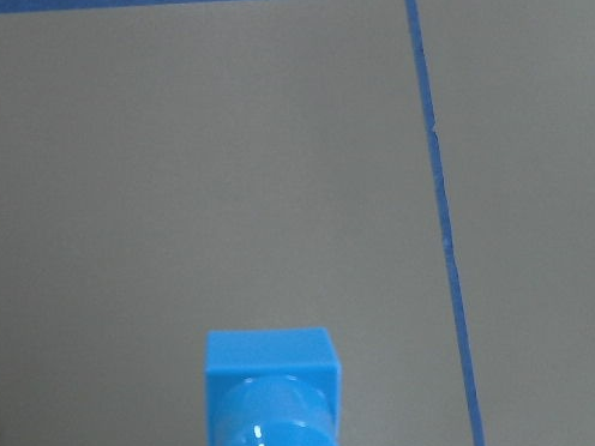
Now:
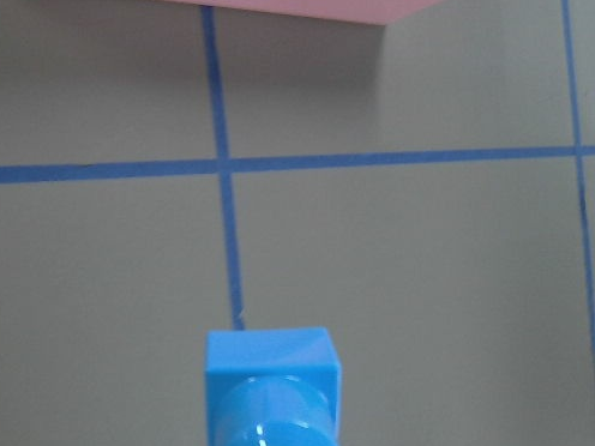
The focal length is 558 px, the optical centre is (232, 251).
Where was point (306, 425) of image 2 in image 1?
moved
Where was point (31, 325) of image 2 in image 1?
[289, 113]
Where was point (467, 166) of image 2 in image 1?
out of view
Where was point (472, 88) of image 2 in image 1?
out of view
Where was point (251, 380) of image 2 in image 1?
moved
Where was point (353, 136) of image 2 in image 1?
out of view
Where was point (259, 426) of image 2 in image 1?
moved
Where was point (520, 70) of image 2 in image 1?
out of view
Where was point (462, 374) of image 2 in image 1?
out of view
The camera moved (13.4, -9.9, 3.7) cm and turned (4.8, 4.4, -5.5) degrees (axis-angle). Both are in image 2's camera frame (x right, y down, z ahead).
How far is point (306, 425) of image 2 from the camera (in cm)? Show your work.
Same point in image 1: it moved, so can't triangulate
Estimated depth ~ 12.7 cm
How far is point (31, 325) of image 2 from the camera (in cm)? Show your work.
Same point in image 1: (289, 113)
Lens distortion: small
Corrected for the turn = (289, 113) rotated by (-4.8, -4.4, 5.5) degrees = (256, 166)
Shift in x = 256 - 31 = 225 px
Pixels from centre = 256 - 232 = 24 px
Depth = (focal length * move right - pixels from centre * move ahead) / shift = (558 * 13.4 - 24 * 3.7) / 225 = (7477.2 - 88.8) / 225 = 7388.4 / 225 = 32.8 cm
